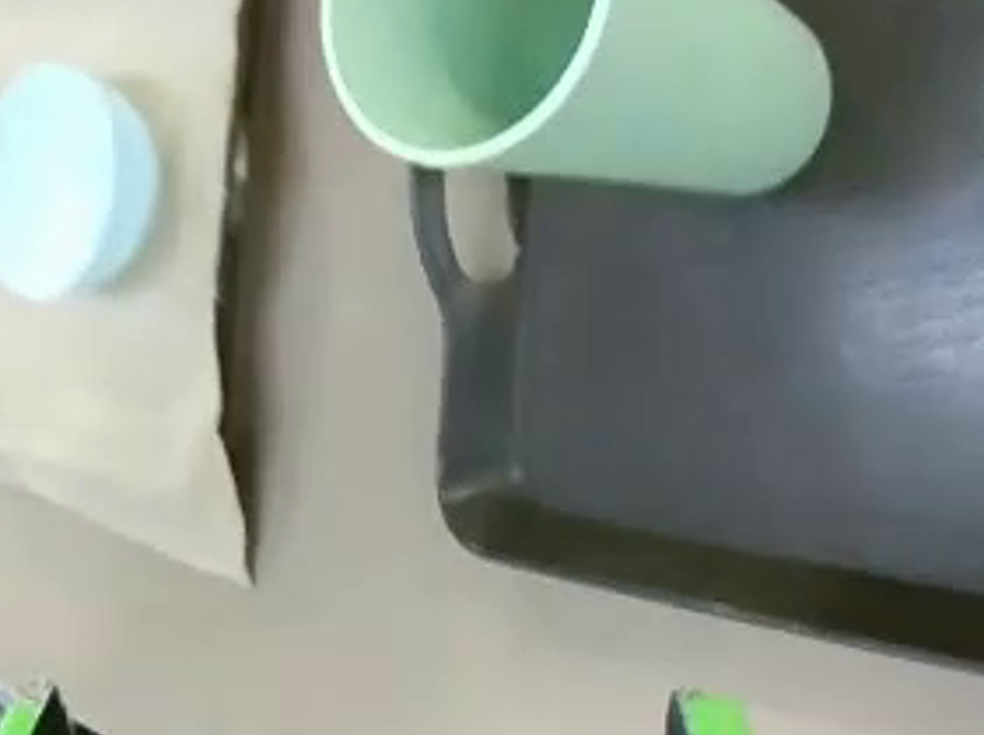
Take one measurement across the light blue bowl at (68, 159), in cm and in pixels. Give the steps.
Actual size ≈ 11.0 cm
Edge pixels: (68, 68), (68, 295)
Apparent size = 295 − 68 = 227 px
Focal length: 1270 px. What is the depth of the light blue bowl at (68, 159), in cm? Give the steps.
Distance = focal length × actual size / apparent size = 1270 × 11.0 / 227 = 61.5 cm
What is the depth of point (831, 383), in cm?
39.6
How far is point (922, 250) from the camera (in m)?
0.37
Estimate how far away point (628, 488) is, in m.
0.45
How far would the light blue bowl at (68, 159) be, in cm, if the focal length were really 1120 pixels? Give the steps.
Distance = focal length × actual size / apparent size = 1120 × 11.0 / 227 = 54.3 cm
